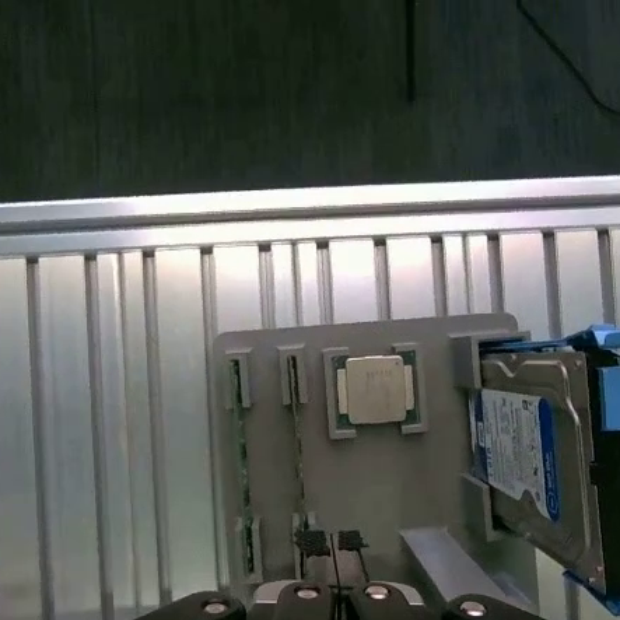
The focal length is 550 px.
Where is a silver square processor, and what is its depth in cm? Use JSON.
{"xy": [377, 378], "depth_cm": 35.8}
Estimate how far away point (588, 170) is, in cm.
128.0
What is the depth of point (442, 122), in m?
1.27
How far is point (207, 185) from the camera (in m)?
1.23
